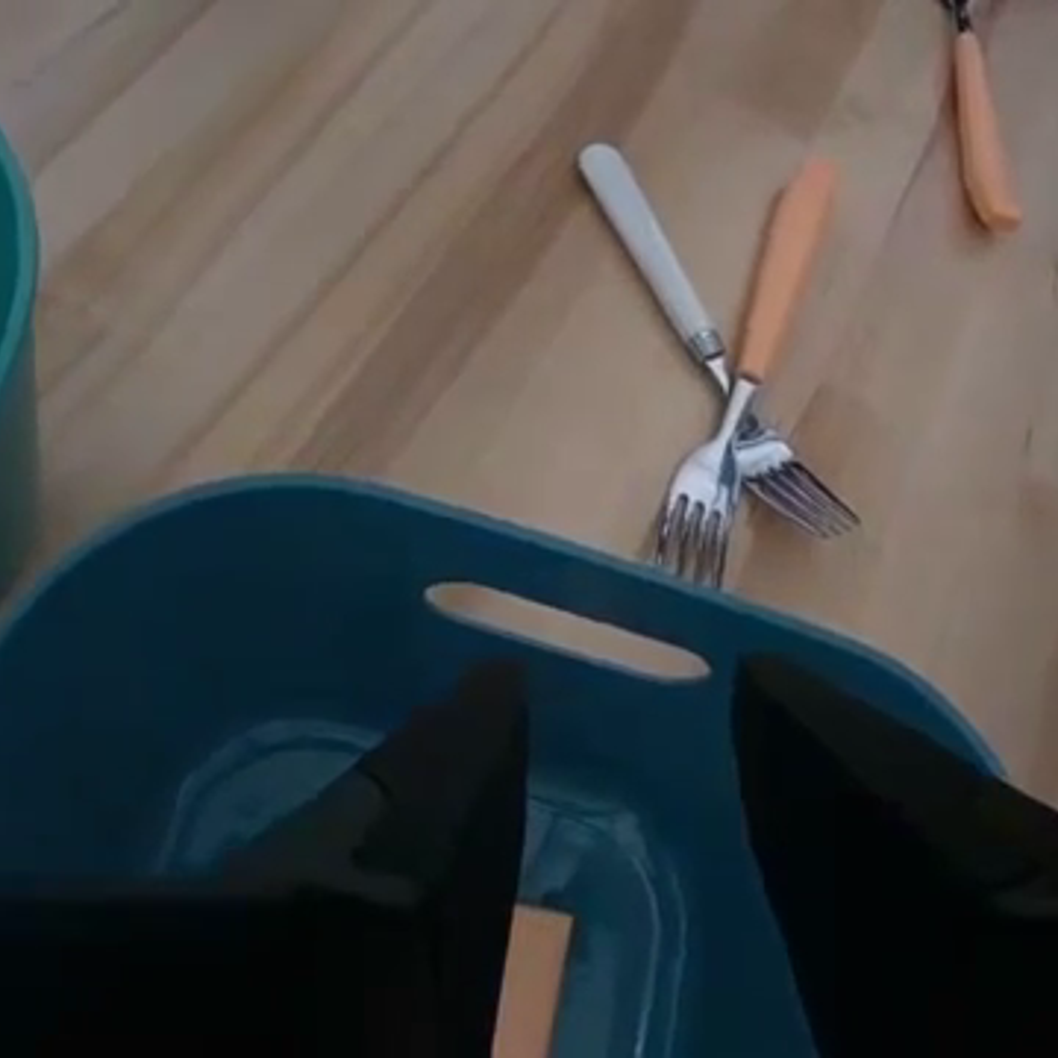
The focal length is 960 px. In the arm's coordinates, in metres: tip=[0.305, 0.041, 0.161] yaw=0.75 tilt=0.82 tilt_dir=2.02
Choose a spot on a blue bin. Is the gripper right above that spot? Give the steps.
Blue bin: at (216, 656)
Going straight down, the gripper lands at: (412, 859)
Gap right in the image ≈ -0.054 m
Gap up in the image ≈ 0.036 m
Image right, in the arm's axes = (cos(yaw), sin(yaw)) = (cos(0.75), sin(0.75)) = (0.732, 0.682)
Image up, in the arm's axes = (-sin(yaw), cos(yaw)) = (-0.682, 0.732)
Move = gap right * image right + gap up * image up = -0.054 * (0.732, 0.682) + 0.036 * (-0.682, 0.732) = (-0.064, -0.010) m
Goal = tip + move = (0.305, 0.041) + (-0.064, -0.010) = (0.241, 0.031) m
Distance to move = sqrt((-0.064)^2 + (-0.010)^2) = 0.065 m
Lined up (within 0.02 m)? 0.065 >= 0.02, so no
